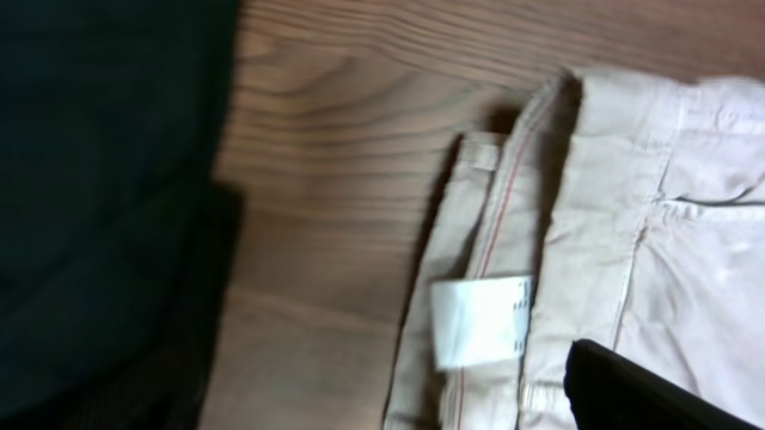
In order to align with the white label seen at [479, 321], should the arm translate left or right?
right
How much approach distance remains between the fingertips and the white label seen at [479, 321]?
approximately 2.6 in
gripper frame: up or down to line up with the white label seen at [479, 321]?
down
